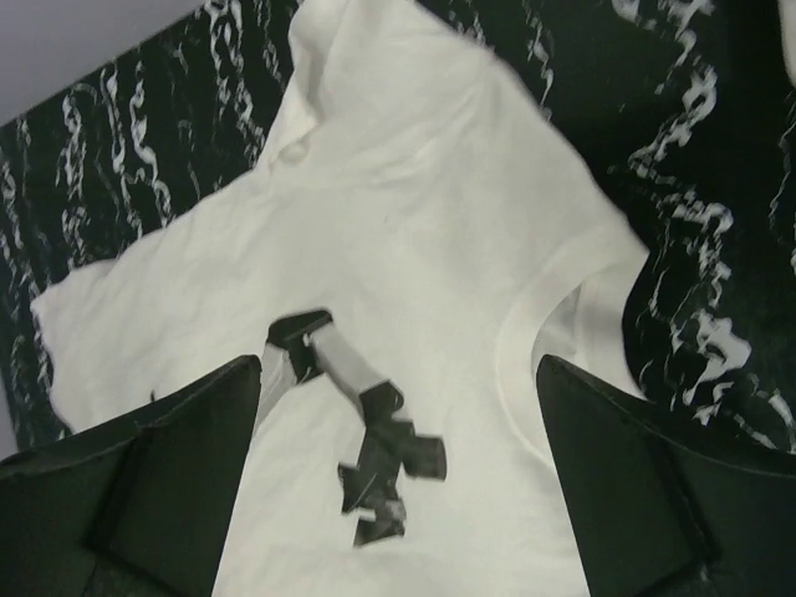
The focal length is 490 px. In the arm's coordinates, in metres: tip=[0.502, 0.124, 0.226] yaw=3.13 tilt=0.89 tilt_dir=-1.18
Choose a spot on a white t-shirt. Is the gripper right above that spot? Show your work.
White t-shirt: at (416, 204)
Spot straight below the gripper: (530, 310)
Offset right in the image ≈ -0.086 m
Offset up in the image ≈ 0.078 m
Image right, in the arm's axes = (cos(yaw), sin(yaw)) = (cos(3.13), sin(3.13)) = (-1.000, 0.012)
Image up, in the arm's axes = (-sin(yaw), cos(yaw)) = (-0.012, -1.000)
Move = offset right · image right + offset up · image up = -0.086 · (-1.000, 0.012) + 0.078 · (-0.012, -1.000) = (0.085, -0.079) m
New position = tip + move = (0.502, 0.124) + (0.085, -0.079) = (0.587, 0.045) m
Length of the move = √(0.085² + (-0.079)²) = 0.116 m
Lined up (within 0.02 m)? 0.116 ≥ 0.02, so no
